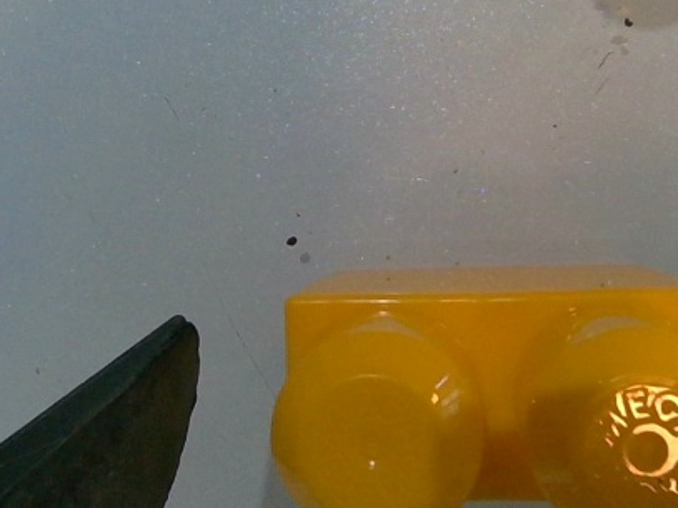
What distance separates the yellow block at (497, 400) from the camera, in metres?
0.090
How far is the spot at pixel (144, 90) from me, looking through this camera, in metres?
0.143
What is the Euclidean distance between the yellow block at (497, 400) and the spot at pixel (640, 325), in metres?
0.022
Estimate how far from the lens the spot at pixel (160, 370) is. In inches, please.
3.6
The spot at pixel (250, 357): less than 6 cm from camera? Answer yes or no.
No.
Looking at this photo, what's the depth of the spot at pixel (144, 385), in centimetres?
8.7
